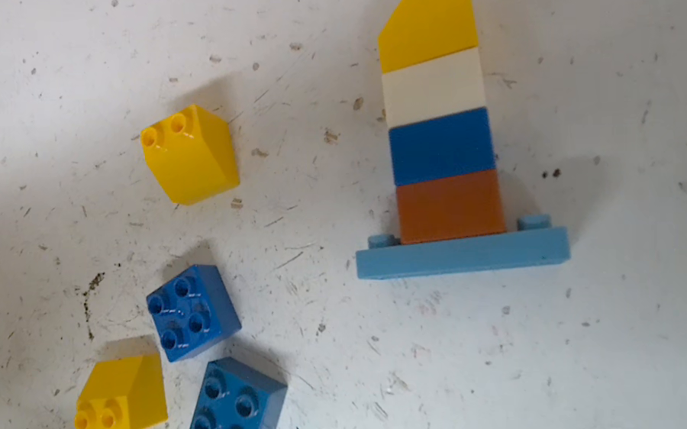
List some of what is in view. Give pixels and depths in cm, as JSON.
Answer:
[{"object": "lego", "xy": [238, 412], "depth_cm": 20.6}]

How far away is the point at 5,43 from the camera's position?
0.301 metres

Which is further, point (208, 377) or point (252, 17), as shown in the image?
point (252, 17)

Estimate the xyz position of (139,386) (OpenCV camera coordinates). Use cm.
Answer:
(-9.5, 7.5, 22.3)

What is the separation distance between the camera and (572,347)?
201 mm

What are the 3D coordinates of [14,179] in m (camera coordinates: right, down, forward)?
(-0.205, -0.021, 0.285)

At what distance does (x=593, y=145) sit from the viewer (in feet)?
0.681

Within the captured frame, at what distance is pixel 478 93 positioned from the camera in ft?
0.609

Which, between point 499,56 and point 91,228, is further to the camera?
point 91,228

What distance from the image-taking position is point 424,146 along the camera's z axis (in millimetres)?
188

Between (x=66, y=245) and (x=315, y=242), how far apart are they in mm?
150

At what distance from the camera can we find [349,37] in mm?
237

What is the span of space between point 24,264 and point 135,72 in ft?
0.419

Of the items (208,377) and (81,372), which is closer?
(208,377)

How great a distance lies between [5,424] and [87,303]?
9.3 centimetres

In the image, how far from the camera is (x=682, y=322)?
0.194 m

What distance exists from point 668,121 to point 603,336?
7.0 centimetres

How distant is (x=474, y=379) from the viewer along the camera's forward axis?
0.679ft
